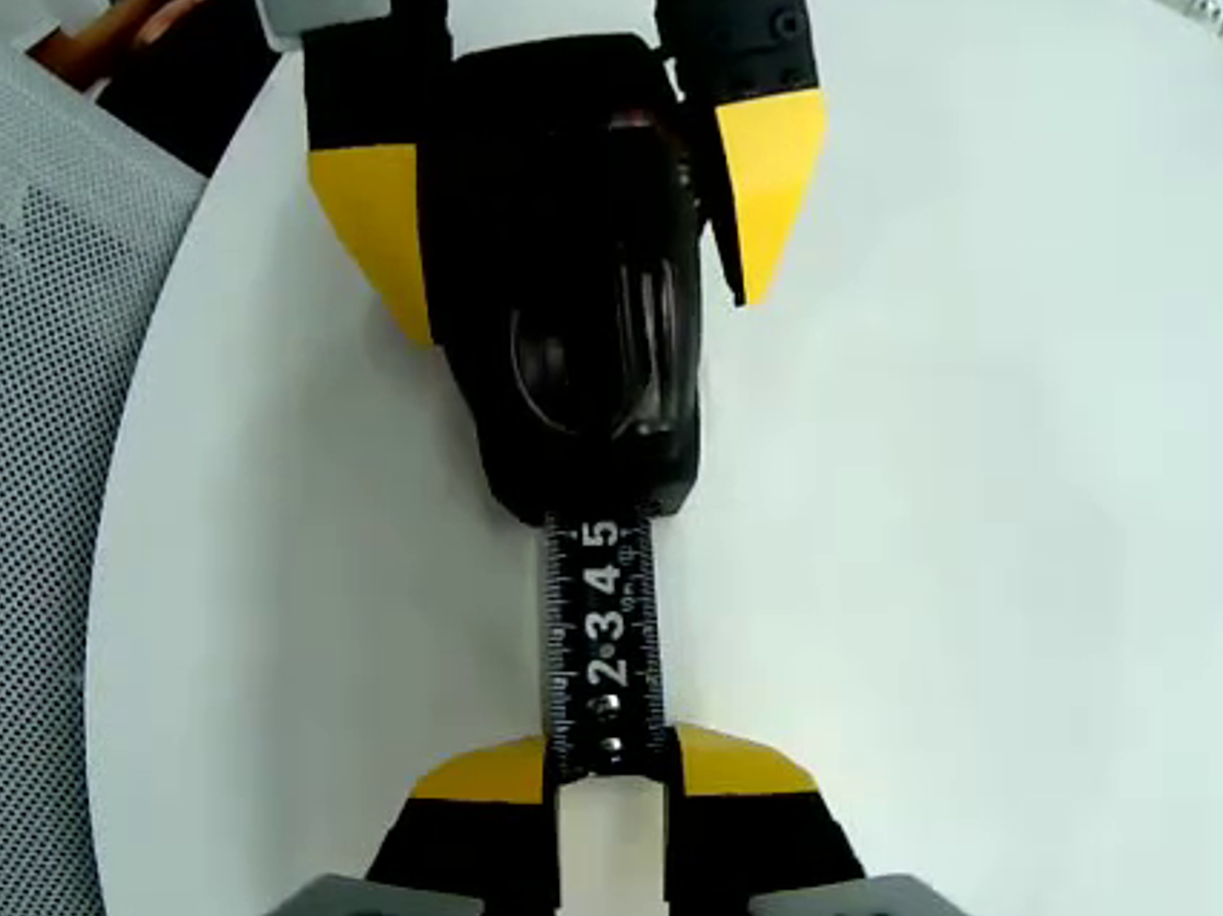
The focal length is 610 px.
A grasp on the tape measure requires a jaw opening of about 2.3 cm.
